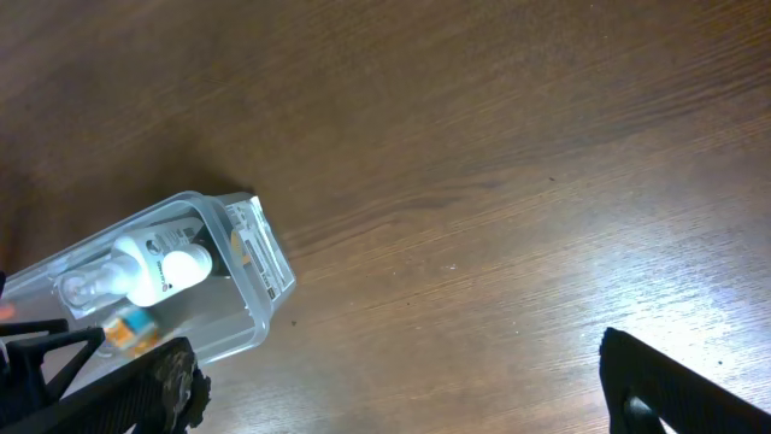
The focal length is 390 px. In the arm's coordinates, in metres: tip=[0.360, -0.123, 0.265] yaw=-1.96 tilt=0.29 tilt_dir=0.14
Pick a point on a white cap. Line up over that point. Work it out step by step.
White cap: at (188, 261)
Going straight down, the gripper lands at: (429, 201)
Error right in the picture ≈ -0.170 m
Error up in the picture ≈ -0.032 m
Picture right, in the arm's axes = (cos(yaw), sin(yaw)) = (cos(-1.96), sin(-1.96)) = (-0.379, -0.925)
Picture up, in the arm's axes = (-sin(yaw), cos(yaw)) = (0.925, -0.379)
Move = error right × picture right + error up × picture up = -0.170 × (-0.379, -0.925) + (-0.032) × (0.925, -0.379) = (0.035, 0.169) m
Target = tip + move = (0.360, -0.123) + (0.035, 0.169) = (0.395, 0.046) m
Distance to move = √(0.035² + 0.169²) = 0.173 m
Lined up already (within 0.02 m)? 0.173 ≥ 0.02, so no
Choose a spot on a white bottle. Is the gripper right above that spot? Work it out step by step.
White bottle: at (133, 276)
Going straight down, the gripper lands at: (429, 201)
Error right in the picture ≈ -0.223 m
Error up in the picture ≈ -0.049 m
Picture right, in the arm's axes = (cos(yaw), sin(yaw)) = (cos(-1.96), sin(-1.96)) = (-0.379, -0.925)
Picture up, in the arm's axes = (-sin(yaw), cos(yaw)) = (0.925, -0.379)
Move = error right × picture right + error up × picture up = -0.223 × (-0.379, -0.925) + (-0.049) × (0.925, -0.379) = (0.039, 0.225) m
Target = tip + move = (0.360, -0.123) + (0.039, 0.225) = (0.399, 0.102) m
Distance to move = √(0.039² + 0.225²) = 0.228 m
Lined up (within 0.02 m)? 0.228 ≥ 0.02, so no
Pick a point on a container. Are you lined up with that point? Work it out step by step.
Container: at (218, 314)
Going straight down, the gripper lands at: (429, 201)
Error right in the picture ≈ -0.226 m
Error up in the picture ≈ -0.131 m
Picture right, in the arm's axes = (cos(yaw), sin(yaw)) = (cos(-1.96), sin(-1.96)) = (-0.379, -0.925)
Picture up, in the arm's axes = (-sin(yaw), cos(yaw)) = (0.925, -0.379)
Move = error right × picture right + error up × picture up = -0.226 × (-0.379, -0.925) + (-0.131) × (0.925, -0.379) = (-0.036, 0.259) m
Target = tip + move = (0.360, -0.123) + (-0.036, 0.259) = (0.324, 0.136) m
Distance to move = √((-0.036)² + 0.259²) = 0.261 m
Lined up (within 0.02 m)? 0.261 ≥ 0.02, so no
